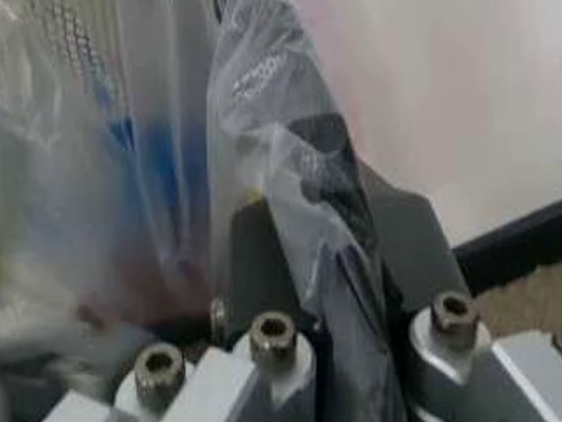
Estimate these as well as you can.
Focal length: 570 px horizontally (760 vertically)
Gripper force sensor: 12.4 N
Between the spot at pixel (547, 163) and the spot at (226, 93), which is further from where the shot was taken? Return JSON.
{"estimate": "spot at pixel (547, 163)"}
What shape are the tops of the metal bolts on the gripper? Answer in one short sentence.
The bolt heads are round, with a hole in the middle.
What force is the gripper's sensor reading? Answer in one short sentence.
The gripper's force sensor reads 12.4 N.
what is distance of the spot at pixel (226, 118) to the camera
I need it in m. Return JSON.
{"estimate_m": 0.117}
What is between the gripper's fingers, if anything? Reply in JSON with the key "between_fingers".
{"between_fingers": "a dark item in clear plastic"}
From the camera, how far is the spot at pixel (256, 195) (m)? Return JSON.
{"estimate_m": 0.112}
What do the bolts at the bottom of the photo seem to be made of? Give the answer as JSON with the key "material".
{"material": "metal"}
I need to know if the spot at pixel (331, 30) is closer than 0.22 m to the camera. Return JSON.
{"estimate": false}
